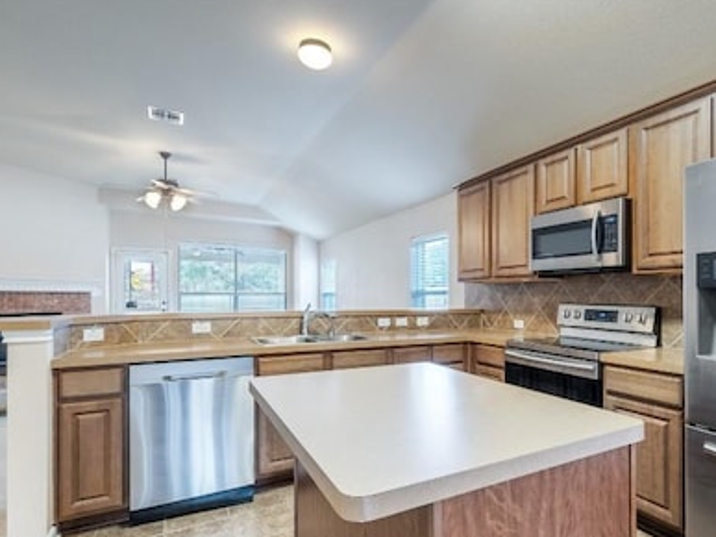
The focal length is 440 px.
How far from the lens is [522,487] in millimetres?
859

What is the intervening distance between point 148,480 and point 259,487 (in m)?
0.65

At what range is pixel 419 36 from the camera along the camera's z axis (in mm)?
2699

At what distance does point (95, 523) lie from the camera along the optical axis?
2.59 meters

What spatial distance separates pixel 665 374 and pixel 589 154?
154 cm

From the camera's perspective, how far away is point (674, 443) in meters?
1.78

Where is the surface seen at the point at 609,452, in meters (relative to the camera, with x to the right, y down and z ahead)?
(0.61, 0.45, 0.96)

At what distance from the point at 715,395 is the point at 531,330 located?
208 centimetres

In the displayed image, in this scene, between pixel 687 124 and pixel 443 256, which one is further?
pixel 443 256

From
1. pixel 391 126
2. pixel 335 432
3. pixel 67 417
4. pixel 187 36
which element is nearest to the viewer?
pixel 335 432

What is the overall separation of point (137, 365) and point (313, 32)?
2164 millimetres

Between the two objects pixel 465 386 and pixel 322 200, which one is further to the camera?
pixel 322 200

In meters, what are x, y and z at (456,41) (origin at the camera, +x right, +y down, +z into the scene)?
(0.60, -1.32, 2.61)

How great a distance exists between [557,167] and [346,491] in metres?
2.89

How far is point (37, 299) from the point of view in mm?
6909

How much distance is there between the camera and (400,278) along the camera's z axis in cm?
586

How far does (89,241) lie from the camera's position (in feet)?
24.3

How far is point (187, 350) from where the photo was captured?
2.76 meters

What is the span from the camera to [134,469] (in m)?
2.60

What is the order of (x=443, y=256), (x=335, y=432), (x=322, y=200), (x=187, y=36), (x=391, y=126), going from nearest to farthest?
(x=335, y=432), (x=187, y=36), (x=391, y=126), (x=443, y=256), (x=322, y=200)

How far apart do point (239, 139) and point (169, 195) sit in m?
1.31

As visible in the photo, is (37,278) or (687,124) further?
(37,278)

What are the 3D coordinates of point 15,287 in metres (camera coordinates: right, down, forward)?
(-4.34, 0.30, 6.69)
